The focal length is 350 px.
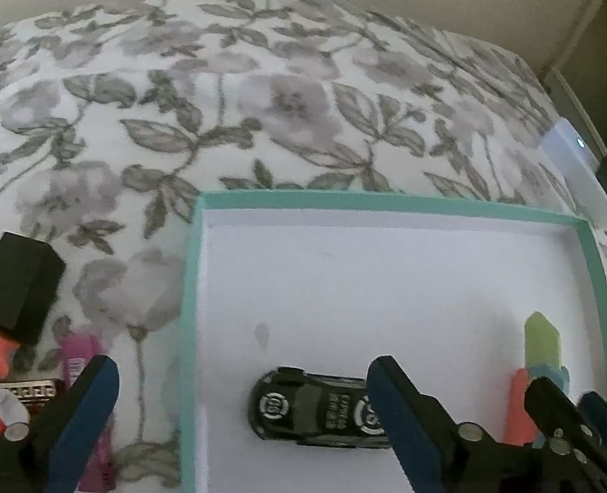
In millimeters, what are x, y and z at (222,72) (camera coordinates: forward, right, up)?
(248, -58, 137)

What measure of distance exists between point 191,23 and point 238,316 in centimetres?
28.3

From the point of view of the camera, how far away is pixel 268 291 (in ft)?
0.587

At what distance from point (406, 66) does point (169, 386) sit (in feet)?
1.053

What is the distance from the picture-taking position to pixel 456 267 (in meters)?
0.206

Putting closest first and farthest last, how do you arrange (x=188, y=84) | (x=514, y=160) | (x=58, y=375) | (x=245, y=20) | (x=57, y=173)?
1. (x=58, y=375)
2. (x=57, y=173)
3. (x=188, y=84)
4. (x=514, y=160)
5. (x=245, y=20)

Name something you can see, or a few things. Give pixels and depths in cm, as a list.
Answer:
- shallow teal-rimmed tray (192, 307): 14.3 cm
- black block (18, 287): 13.1 cm
- black toy car (314, 409): 13.5 cm

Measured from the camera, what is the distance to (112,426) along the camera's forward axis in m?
0.138

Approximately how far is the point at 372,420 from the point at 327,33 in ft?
1.054

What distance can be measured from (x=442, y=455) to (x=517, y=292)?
184mm

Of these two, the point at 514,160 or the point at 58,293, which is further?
the point at 514,160

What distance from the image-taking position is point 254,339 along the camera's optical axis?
0.167 m

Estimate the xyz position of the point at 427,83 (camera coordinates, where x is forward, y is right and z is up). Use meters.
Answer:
(0.288, 0.119, 0.148)

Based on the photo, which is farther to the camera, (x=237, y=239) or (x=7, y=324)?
(x=237, y=239)

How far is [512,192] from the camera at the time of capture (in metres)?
0.251

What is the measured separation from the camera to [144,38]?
26.3cm

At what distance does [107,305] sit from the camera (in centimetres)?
16.3

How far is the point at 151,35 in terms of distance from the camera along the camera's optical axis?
0.870 ft
